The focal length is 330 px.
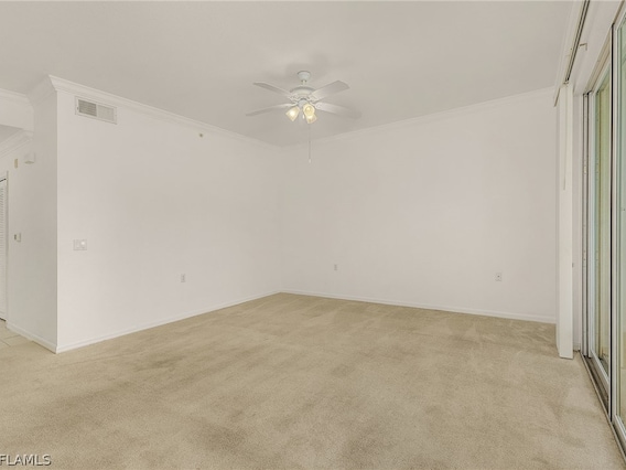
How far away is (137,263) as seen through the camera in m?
4.10

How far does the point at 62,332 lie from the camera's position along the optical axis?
3.44 meters

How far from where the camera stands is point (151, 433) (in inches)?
78.0

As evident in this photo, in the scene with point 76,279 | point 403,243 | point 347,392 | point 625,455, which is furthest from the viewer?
point 403,243

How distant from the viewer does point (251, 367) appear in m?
2.87

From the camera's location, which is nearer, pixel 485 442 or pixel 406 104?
pixel 485 442

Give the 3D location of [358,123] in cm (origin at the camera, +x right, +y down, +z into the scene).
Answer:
(70, -168, 488)

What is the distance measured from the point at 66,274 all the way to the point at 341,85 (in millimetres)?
3338

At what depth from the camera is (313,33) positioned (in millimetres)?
2627

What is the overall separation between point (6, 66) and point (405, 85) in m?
3.89

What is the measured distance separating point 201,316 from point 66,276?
5.56ft

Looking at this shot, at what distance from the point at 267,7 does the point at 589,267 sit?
3514mm

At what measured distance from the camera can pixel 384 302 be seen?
509cm

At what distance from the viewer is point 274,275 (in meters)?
6.17

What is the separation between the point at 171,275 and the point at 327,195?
9.15 feet

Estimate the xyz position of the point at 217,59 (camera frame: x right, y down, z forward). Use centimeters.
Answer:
(-87, -161, 302)

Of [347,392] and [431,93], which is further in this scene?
[431,93]

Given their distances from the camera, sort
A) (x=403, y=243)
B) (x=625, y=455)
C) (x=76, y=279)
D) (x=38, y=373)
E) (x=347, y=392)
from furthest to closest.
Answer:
(x=403, y=243)
(x=76, y=279)
(x=38, y=373)
(x=347, y=392)
(x=625, y=455)

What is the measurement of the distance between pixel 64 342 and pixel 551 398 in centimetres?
437

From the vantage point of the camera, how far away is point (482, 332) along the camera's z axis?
3577mm

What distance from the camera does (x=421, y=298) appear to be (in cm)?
475

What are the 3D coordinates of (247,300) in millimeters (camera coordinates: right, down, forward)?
(-1093, 1103, 5531)
